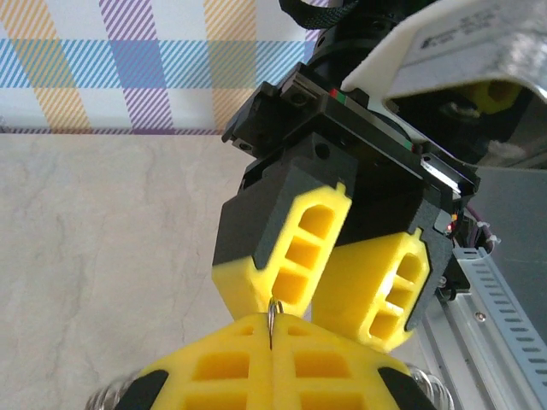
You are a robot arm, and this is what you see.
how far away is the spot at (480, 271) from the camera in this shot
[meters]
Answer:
Looks like 0.412 m.
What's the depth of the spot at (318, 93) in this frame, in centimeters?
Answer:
11.9 cm from the camera.
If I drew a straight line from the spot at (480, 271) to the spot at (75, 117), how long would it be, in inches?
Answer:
About 30.2 in apart.
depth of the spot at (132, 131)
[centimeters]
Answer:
71.2 cm, roughly.
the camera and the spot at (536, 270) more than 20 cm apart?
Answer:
yes
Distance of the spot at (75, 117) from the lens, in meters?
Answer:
Somewhere near 0.692 m.
